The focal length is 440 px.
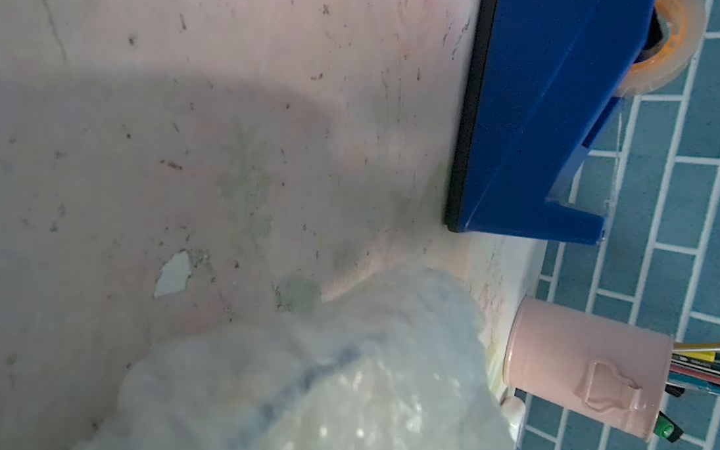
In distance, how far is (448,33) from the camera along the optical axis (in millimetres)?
212

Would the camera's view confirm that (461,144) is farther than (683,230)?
No

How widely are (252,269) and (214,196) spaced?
0.027 metres

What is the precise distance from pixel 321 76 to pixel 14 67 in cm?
8.8

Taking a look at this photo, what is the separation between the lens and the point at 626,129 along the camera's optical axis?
61.7cm

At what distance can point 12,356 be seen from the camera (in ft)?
0.232

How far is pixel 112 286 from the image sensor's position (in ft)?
0.283

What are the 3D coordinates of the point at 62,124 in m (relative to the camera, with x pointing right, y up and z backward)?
(-0.054, 0.017, -0.071)

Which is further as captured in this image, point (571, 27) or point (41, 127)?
point (571, 27)

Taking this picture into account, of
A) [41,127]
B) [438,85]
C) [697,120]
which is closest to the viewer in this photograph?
[41,127]

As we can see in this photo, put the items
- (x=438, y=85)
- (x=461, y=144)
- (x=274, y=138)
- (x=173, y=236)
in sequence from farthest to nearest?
1. (x=461, y=144)
2. (x=438, y=85)
3. (x=274, y=138)
4. (x=173, y=236)

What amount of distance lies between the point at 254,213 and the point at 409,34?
101mm

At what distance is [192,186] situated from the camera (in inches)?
3.94

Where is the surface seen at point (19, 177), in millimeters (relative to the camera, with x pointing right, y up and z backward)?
(-59, 8, -66)

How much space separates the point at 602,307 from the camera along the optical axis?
24.97 inches

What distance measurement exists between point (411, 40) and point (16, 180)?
153 mm

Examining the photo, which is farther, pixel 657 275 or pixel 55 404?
pixel 657 275

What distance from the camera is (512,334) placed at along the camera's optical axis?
490 millimetres

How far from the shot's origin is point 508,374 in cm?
50.0

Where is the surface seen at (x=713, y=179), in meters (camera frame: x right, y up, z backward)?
(0.370, 0.050, -0.583)

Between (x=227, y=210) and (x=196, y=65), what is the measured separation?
0.036m

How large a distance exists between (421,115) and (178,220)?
0.133 m

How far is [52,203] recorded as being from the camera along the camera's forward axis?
72 mm
